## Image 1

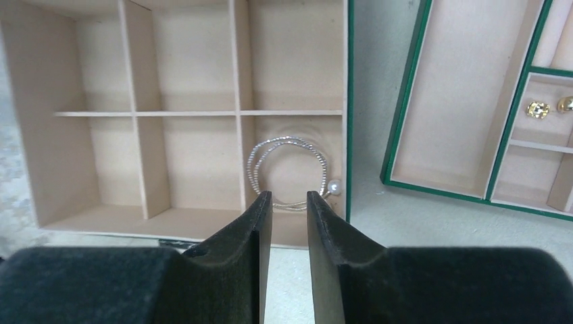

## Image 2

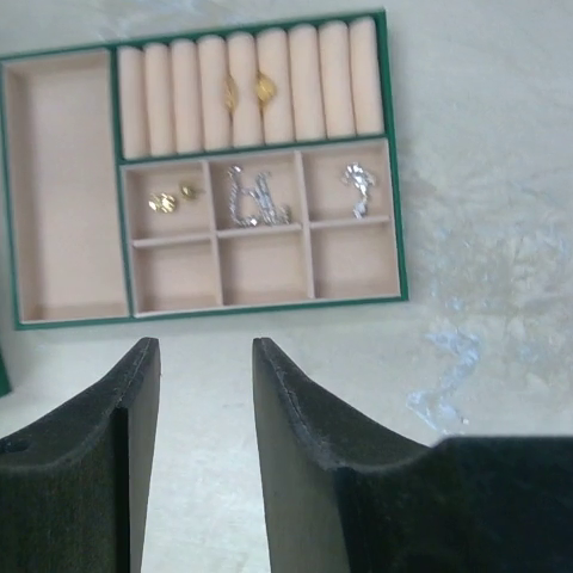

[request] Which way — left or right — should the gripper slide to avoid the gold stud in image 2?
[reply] right
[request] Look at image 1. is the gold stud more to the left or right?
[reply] right
